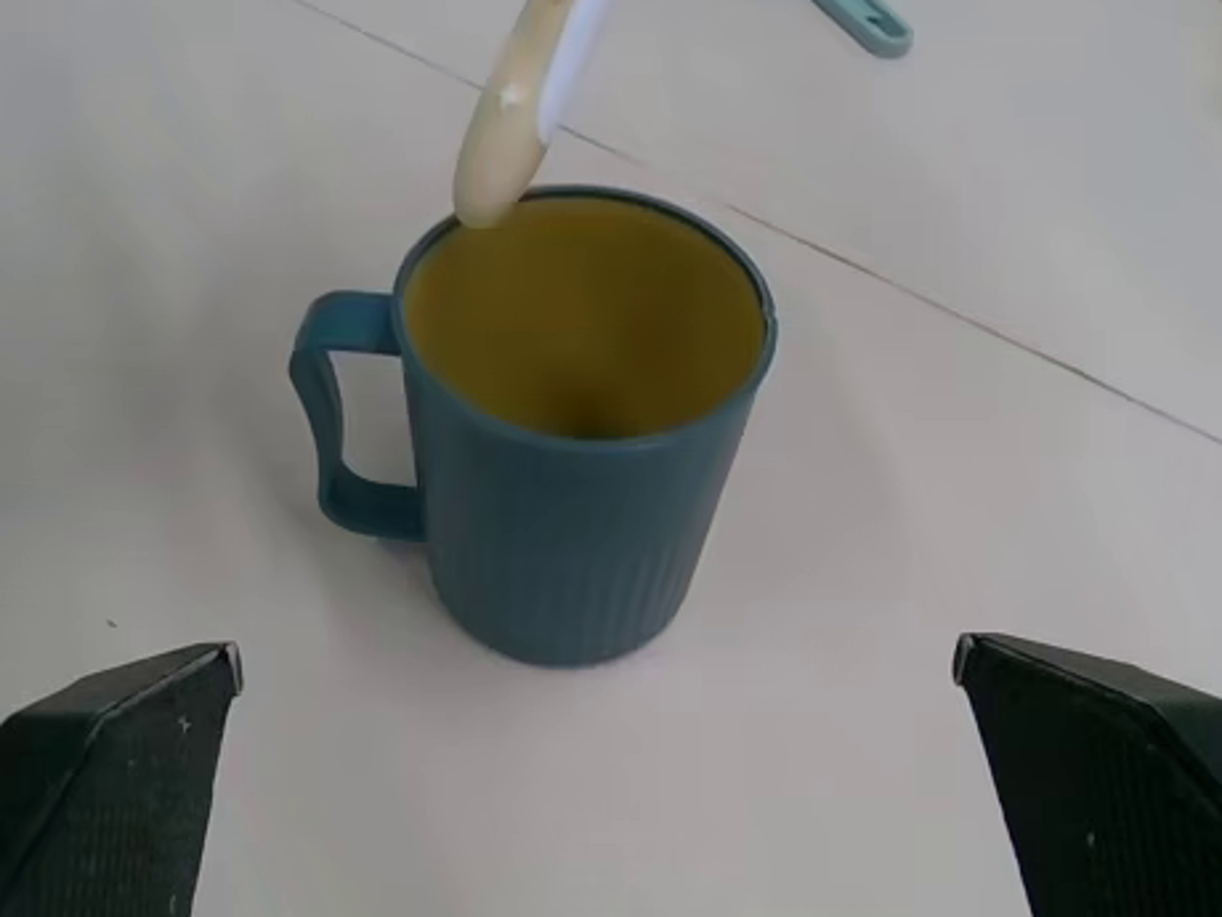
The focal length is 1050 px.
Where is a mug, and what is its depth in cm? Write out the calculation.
Pixel: (583, 344)
Edge pixels: (300, 326), (723, 478)
Size in pixels = sqrt((723 - 300)^2 + (478 - 326)^2) = 449 px
Physical size ≈ 9.5 cm
Depth = focal length * physical size / size in pixels = 1050 * 9.5 / 449 = 22.2 cm
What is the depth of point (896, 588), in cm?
28.6
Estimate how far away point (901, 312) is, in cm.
35.7
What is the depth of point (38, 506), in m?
0.29
